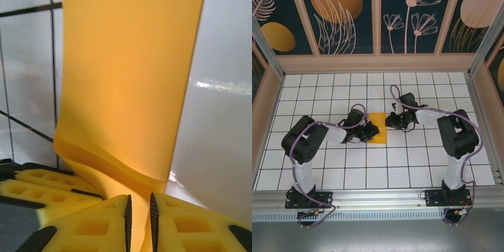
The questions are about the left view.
Input: what's the side-to-side gap from the fingers to the paper at (132, 78)
Output: Left by 0.4 centimeters
Input: How far forward is the paper at (132, 78), measured from the fingertips along where the gripper points?
Output: 3.9 centimeters
Input: Figure out if the end effector must move up or down in its own image frame to point at the paper at (132, 78).
Output: Up
